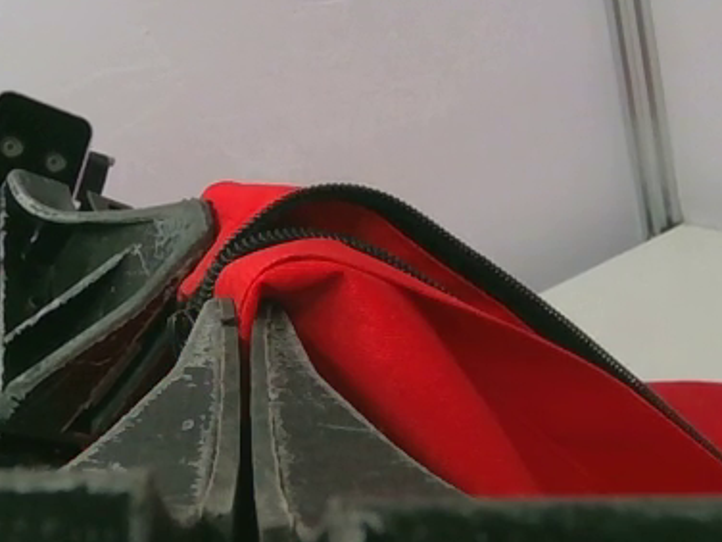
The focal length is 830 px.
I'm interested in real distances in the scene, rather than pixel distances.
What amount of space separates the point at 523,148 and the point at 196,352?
81.2 centimetres

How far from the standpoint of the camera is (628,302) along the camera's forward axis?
79.9 centimetres

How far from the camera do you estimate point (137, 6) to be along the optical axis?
667 millimetres

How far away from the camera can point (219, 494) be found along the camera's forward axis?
7.0 centimetres

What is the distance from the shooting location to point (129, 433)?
0.087m

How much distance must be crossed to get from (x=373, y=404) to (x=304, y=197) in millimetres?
45

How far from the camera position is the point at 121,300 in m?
0.213

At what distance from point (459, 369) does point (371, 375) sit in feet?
0.056

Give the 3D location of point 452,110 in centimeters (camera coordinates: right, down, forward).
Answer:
(8.9, -16.1, 83.9)

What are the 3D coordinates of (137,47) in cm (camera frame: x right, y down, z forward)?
(-18.9, -18.9, 67.4)

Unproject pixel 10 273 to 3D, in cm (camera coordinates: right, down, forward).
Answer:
(-10.8, 0.1, 24.4)

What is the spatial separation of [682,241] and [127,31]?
1.951ft

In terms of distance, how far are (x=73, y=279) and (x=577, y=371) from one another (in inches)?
5.79

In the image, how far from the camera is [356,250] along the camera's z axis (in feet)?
0.470

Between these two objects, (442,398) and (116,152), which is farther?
(116,152)

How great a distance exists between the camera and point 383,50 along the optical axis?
2.582ft

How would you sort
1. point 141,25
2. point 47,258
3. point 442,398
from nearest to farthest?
point 442,398, point 47,258, point 141,25

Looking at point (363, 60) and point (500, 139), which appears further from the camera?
point (500, 139)

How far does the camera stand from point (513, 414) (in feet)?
0.509

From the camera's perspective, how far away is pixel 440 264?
0.160m

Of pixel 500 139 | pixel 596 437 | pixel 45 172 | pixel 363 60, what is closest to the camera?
pixel 596 437

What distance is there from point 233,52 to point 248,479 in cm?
67.8

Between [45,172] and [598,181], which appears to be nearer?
[45,172]
